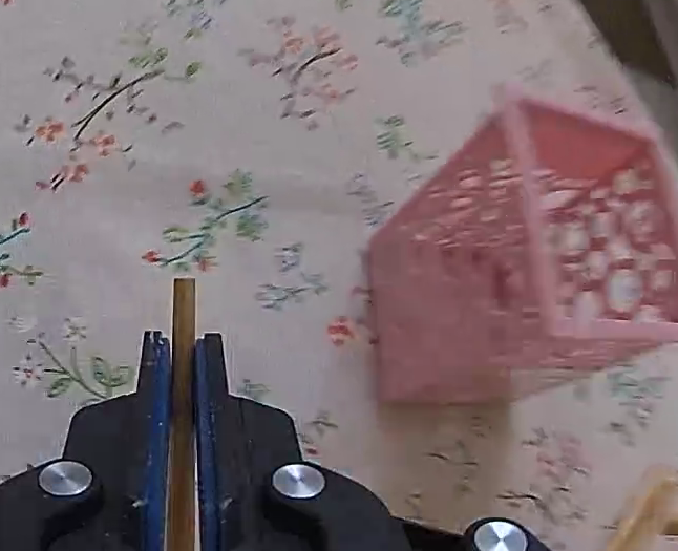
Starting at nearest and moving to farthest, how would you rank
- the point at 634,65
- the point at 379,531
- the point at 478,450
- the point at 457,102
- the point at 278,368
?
the point at 379,531
the point at 278,368
the point at 478,450
the point at 457,102
the point at 634,65

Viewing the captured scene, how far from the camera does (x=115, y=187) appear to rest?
0.701 feet

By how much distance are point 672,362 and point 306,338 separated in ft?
0.71

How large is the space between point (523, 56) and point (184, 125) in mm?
210

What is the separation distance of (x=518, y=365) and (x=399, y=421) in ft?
0.17

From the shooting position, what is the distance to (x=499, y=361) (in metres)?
0.20

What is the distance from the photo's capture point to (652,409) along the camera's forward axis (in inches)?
11.70

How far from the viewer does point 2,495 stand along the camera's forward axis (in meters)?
0.07

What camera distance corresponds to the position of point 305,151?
0.26 m

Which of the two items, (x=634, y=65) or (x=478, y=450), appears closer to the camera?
(x=478, y=450)

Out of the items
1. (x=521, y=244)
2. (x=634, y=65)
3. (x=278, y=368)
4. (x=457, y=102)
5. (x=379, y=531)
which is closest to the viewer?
(x=379, y=531)

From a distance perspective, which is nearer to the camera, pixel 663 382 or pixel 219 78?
pixel 219 78

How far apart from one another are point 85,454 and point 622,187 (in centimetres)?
21.7

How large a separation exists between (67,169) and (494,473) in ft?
0.65

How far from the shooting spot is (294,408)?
0.706ft

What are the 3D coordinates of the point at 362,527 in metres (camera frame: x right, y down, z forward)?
(0.004, 0.032, 0.078)

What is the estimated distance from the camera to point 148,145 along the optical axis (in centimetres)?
22.5

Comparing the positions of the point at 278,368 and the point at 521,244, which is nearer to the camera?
the point at 521,244

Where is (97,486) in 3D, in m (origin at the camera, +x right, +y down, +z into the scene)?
(-0.030, 0.028, 0.076)

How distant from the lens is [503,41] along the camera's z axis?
1.112ft

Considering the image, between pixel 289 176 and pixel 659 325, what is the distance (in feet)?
0.48

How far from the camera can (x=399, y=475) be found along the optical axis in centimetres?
22.4

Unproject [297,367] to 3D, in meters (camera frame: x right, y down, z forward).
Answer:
(-0.014, 0.032, 0.221)
